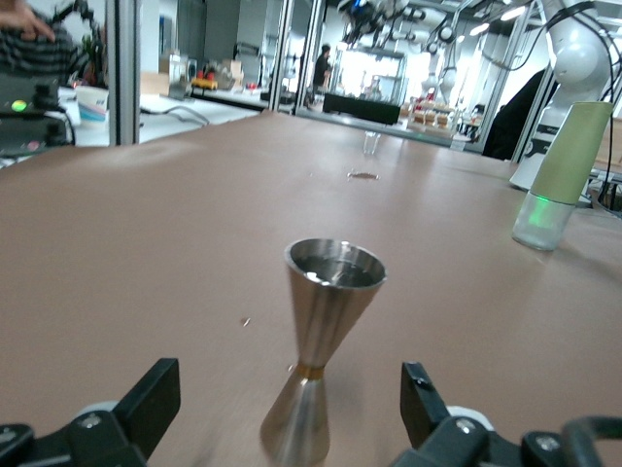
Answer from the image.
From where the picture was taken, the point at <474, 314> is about 39 cm away.
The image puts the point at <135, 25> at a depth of 64 cm.
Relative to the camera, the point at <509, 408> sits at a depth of 27 cm.
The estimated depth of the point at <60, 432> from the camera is 11 cm.
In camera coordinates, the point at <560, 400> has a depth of 29 cm.
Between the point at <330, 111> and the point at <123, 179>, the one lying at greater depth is the point at <330, 111>.
